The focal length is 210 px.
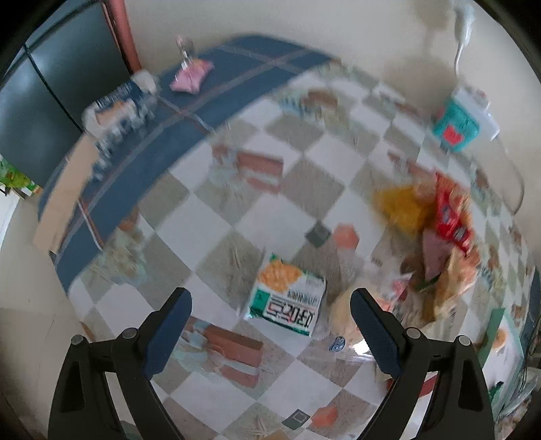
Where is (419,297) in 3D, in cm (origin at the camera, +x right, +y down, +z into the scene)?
(18.0, 7.8, 19.3)

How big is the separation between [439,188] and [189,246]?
10.36 inches

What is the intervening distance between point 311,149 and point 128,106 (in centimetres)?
29.9

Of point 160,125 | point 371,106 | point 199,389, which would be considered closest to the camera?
point 199,389

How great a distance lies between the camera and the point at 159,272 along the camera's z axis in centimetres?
19.5

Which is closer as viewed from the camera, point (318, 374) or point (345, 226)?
point (318, 374)

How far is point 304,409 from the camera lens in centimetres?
15.4

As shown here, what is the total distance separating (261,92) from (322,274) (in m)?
0.289

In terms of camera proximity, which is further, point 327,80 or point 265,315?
point 327,80

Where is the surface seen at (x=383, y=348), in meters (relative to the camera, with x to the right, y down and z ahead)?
(0.047, 0.048, 0.067)

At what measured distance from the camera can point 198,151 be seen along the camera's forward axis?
0.790 feet

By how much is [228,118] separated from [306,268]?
8.94 inches

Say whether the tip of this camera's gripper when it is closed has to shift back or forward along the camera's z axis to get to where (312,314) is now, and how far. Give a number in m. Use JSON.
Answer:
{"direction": "forward", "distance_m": 0.034}

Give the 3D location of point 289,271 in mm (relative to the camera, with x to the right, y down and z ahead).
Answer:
(17, 33, 175)

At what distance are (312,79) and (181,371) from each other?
47.7 cm

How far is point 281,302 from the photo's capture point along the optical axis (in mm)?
166

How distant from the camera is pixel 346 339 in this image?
0.486 feet

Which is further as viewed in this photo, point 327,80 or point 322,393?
point 327,80

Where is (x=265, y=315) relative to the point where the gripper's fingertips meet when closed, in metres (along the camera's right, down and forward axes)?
(-0.003, 0.033, 0.031)

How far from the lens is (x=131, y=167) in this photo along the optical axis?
0.233 m

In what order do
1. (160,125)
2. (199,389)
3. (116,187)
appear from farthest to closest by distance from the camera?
(160,125) > (116,187) > (199,389)

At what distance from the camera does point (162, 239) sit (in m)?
0.206

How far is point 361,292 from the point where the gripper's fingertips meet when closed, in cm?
5.9

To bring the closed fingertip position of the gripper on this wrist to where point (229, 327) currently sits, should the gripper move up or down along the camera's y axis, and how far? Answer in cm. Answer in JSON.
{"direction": "down", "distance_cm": 5.6}

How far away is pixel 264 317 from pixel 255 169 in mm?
161

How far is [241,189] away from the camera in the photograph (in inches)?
8.89

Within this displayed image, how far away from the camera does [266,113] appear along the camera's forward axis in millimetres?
265
